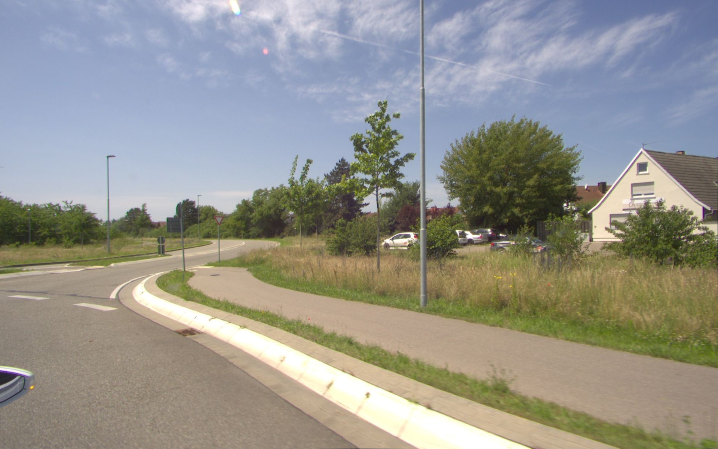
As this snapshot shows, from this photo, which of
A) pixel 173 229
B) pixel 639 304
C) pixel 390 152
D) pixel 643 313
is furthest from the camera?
pixel 173 229

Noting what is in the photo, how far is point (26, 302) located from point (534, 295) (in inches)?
446

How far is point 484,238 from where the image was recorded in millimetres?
35903

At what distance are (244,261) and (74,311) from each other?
521 inches

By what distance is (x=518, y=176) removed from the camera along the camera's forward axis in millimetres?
39854

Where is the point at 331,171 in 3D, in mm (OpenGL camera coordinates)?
(-5116, 10554, -67403)

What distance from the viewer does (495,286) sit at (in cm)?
773

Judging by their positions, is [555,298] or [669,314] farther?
[555,298]

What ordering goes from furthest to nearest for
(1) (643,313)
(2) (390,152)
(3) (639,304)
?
(2) (390,152)
(3) (639,304)
(1) (643,313)

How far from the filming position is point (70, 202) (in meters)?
64.0

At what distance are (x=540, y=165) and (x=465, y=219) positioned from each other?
9.72 m

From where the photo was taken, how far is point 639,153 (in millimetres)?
33270

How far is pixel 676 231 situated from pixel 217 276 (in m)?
16.6

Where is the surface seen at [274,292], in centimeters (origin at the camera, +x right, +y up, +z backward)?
(-243, -167, -1049)

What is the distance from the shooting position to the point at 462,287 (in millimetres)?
8263

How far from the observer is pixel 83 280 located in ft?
43.0

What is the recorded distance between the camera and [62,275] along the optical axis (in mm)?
14838

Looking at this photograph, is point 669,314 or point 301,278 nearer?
point 669,314

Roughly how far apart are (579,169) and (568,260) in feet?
113

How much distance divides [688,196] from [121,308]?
4034 centimetres

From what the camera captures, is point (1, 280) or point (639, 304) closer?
point (639, 304)

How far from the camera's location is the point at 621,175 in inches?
1346

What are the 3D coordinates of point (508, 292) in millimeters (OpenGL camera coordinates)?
(3009, -1177, -7432)
